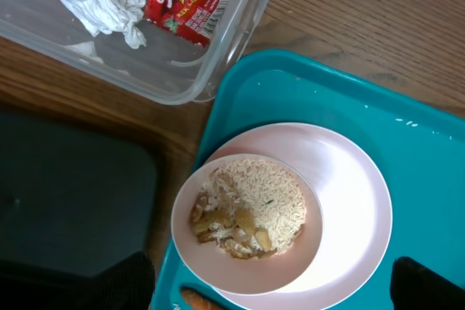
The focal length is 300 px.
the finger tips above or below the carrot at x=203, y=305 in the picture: above
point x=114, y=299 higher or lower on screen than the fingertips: lower
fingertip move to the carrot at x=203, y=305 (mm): left 69, down 181 and forward 128
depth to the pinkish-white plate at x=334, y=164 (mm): 267
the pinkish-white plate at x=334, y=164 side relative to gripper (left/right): right
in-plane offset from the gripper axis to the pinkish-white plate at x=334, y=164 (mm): right 55 and down 45
